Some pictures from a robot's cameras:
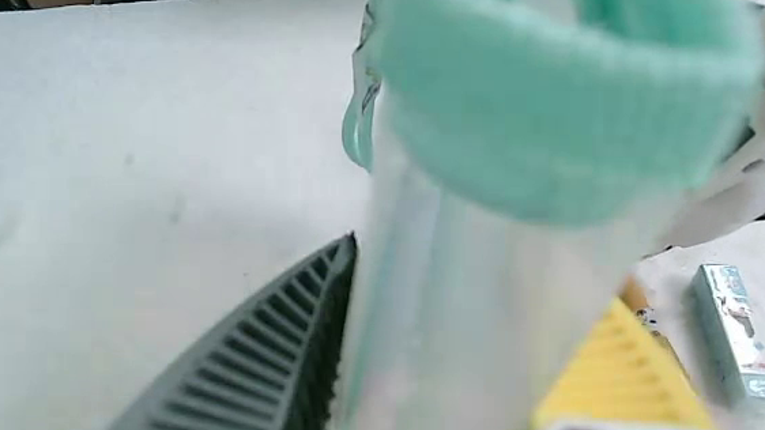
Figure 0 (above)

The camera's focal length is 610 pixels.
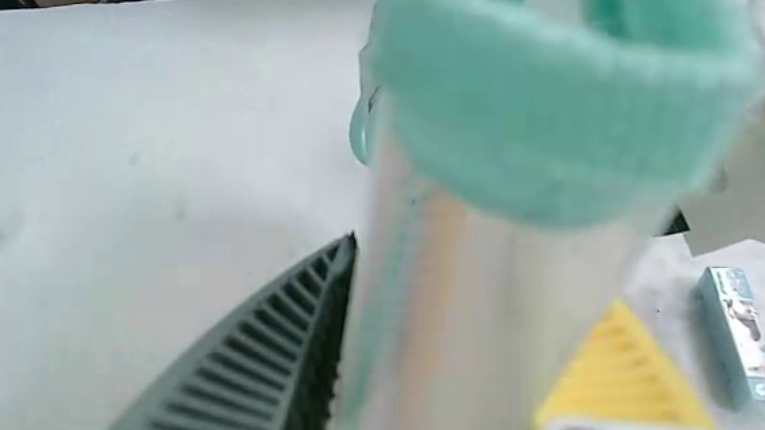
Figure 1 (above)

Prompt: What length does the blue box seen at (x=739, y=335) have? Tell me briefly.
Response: Probably 5.7 cm.

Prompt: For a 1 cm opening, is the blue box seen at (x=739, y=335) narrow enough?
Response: no

